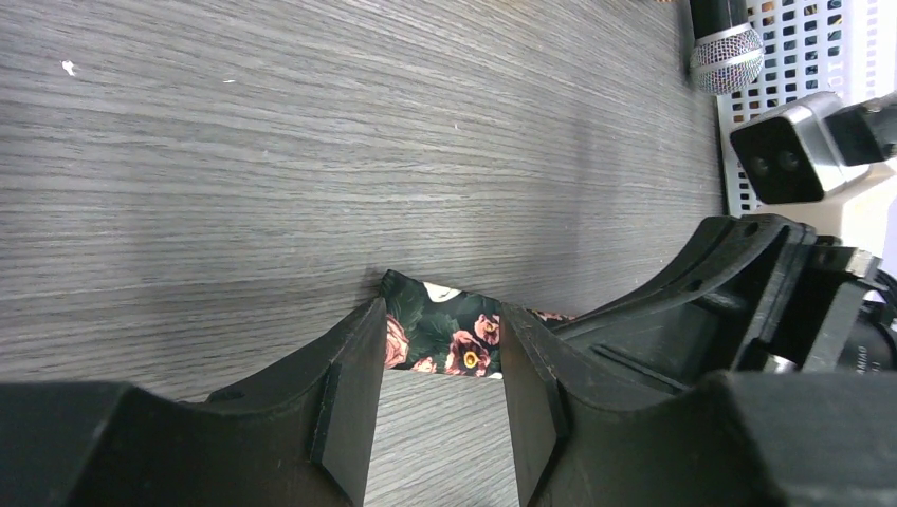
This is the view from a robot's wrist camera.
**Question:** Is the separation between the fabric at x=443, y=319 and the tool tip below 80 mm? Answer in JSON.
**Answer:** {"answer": true}

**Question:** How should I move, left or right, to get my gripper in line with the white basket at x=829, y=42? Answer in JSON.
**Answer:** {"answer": "right"}

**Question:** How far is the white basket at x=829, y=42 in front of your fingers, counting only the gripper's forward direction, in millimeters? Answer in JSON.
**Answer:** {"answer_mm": 235}

